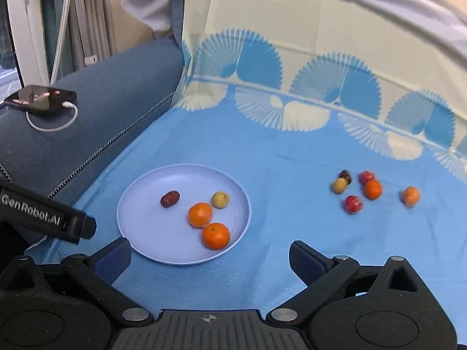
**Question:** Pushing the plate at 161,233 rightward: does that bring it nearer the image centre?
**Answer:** yes

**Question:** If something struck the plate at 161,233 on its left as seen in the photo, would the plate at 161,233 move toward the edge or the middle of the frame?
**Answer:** the middle

